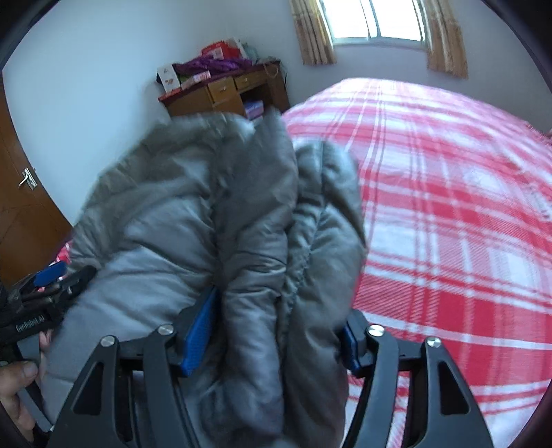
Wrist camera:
the surface at column 388, row 253 camera range: 16.4 cm.
the surface at column 358, row 133 depth estimate: 32.6 cm.
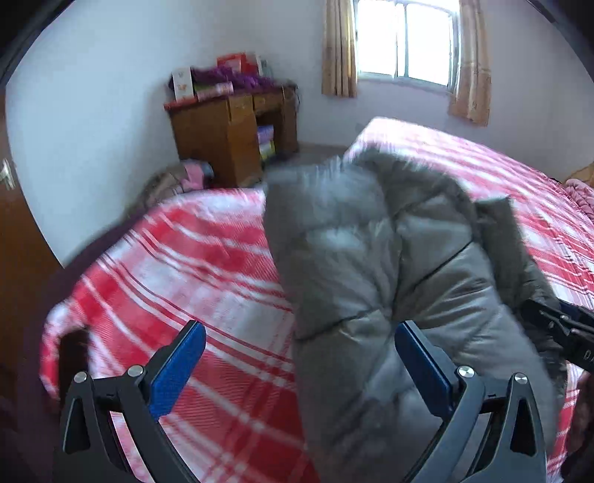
the surface at column 434, row 83 camera range: 161.5 cm.
the surface at column 279, row 435 depth estimate: 12.7 cm.
